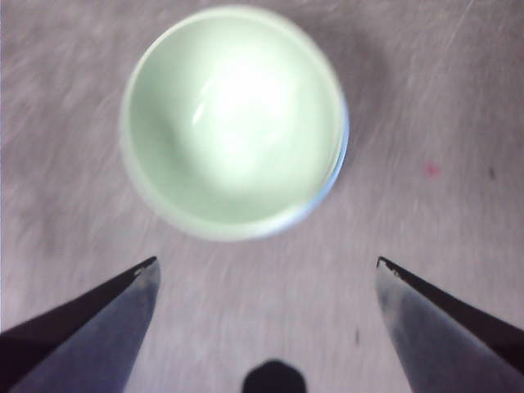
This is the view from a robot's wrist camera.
- From where this photo was taken, how far away is the bowls @ 233,122? Answer in a sentence.
- I'd estimate 303 millimeters.
- How far to the left or right of where the gripper is pointing is the bowls @ 233,122? Tell me briefly.
- Something like 28 millimeters to the left.
- On the wrist camera, does the arm need to shift up or down to be pointed dead at the bowls @ 233,122? Answer in a sentence.
- It has to go up to point at the bowls @ 233,122.
